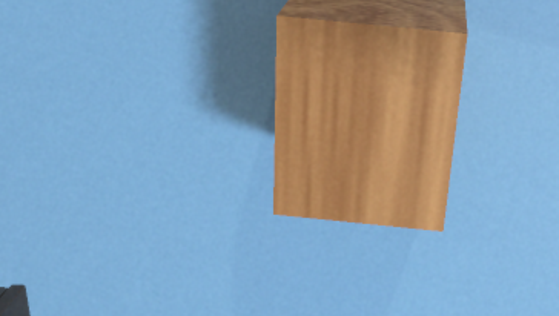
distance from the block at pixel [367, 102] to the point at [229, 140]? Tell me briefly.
Estimated: 0.068 meters.
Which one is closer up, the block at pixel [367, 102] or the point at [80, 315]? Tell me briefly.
Should be the block at pixel [367, 102].
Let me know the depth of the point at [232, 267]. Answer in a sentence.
It's roughly 0.258 meters from the lens.
